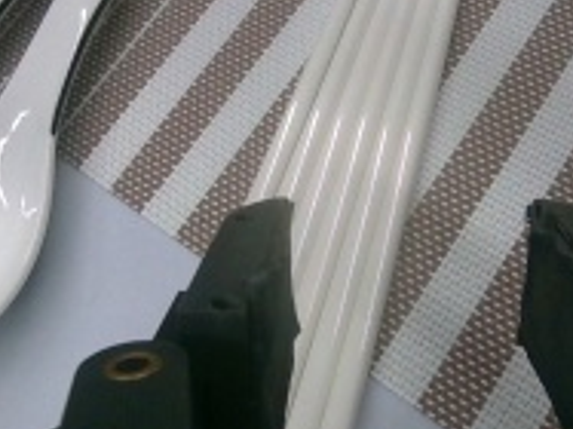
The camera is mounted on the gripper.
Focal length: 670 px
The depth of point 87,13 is 175 millimetres.
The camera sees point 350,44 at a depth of 164 millimetres.
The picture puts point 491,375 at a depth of 135 millimetres.
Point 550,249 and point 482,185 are 62 millimetres apart.
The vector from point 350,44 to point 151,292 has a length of 77 millimetres.
